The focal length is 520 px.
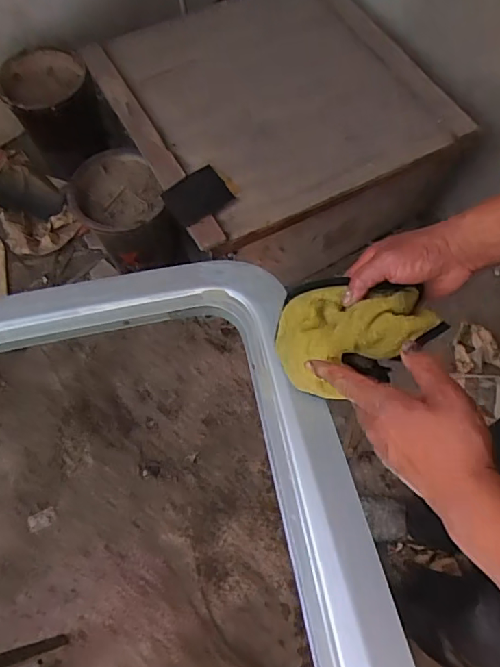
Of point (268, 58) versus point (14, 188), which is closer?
point (268, 58)

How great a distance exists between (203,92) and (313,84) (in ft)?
0.923

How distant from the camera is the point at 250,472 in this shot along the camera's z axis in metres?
1.285

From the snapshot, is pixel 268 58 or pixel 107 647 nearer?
pixel 107 647

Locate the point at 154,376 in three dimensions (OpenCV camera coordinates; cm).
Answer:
(-26.4, 12.0, 141.6)

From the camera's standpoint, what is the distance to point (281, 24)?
1.325 m

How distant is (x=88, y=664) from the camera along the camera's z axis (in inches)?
43.30

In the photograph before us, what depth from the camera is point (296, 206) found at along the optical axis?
3.709ft

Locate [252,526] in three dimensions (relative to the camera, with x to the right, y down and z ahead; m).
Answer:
(0.005, 0.459, 1.227)

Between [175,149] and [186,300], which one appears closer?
[186,300]

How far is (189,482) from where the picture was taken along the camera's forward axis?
4.178 ft

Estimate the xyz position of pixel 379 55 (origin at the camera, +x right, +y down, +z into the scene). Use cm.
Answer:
(34.5, -74.0, 138.9)

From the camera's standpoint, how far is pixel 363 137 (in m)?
1.300

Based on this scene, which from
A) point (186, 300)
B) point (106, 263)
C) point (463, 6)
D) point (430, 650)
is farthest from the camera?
point (106, 263)

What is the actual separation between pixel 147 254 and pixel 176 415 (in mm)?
437

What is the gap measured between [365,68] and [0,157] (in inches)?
47.81

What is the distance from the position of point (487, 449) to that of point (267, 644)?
96.0cm

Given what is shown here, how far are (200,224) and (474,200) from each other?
0.909 m

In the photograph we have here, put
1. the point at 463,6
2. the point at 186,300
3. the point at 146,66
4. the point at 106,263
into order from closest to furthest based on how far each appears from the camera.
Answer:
the point at 186,300, the point at 463,6, the point at 146,66, the point at 106,263

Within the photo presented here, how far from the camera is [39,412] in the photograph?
1.368 metres

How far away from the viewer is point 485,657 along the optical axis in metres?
0.660

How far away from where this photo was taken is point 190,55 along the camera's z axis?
4.159 feet

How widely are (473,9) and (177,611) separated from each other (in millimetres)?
1461
